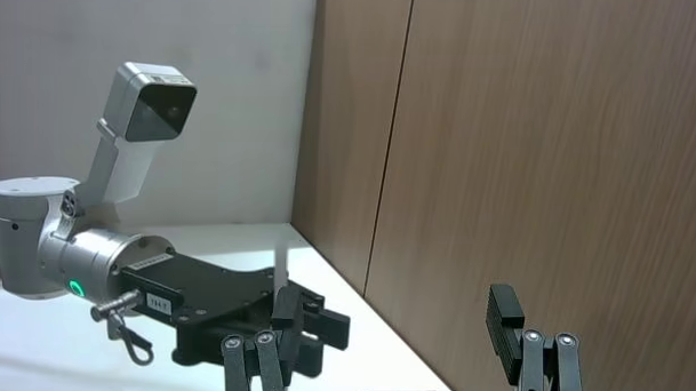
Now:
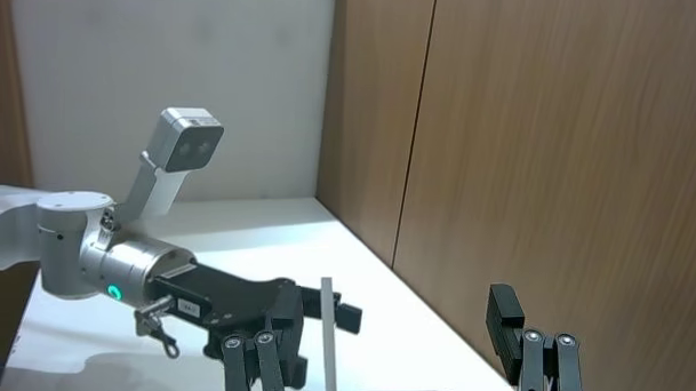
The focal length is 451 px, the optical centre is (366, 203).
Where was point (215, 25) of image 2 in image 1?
[192, 49]
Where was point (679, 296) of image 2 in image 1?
[643, 324]
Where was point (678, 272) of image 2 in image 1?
[641, 299]
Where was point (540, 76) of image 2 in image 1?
[506, 102]
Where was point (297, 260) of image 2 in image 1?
hidden
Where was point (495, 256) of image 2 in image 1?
[464, 283]
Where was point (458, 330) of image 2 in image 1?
[429, 360]
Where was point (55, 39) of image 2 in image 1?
[26, 58]
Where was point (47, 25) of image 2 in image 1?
[18, 44]
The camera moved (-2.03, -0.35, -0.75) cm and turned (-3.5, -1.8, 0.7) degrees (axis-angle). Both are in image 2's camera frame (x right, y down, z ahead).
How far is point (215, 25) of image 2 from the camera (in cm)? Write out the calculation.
Same point in image 1: (192, 49)
Lens distortion: small
With the camera's turn undone = (192, 49) rotated by (3.5, 1.8, -0.7) degrees = (202, 22)
Disparity in x = 202 - 215 = -13 px
Pixels from centre = 202 - 366 = -164 px
Depth = (focal length * move right - pixels from centre * move ahead) / disparity = (451 * (-2.03) - (-164) * (-0.75)) / (-13) = (-915.53 - 123) / (-13) = -1038.53 / (-13) = 79.9 cm
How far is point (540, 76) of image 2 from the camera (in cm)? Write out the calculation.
Same point in image 1: (506, 102)
Lens distortion: small
With the camera's turn undone = (506, 102) rotated by (3.5, 1.8, -0.7) degrees = (523, 70)
Disparity in x = 523 - 540 = -17 px
Pixels from centre = 523 - 366 = 157 px
Depth = (focal length * move right - pixels from centre * move ahead) / disparity = (451 * (-2.03) - 157 * (-0.75)) / (-17) = (-915.53 - (-117.75)) / (-17) = -797.78 / (-17) = 46.9 cm
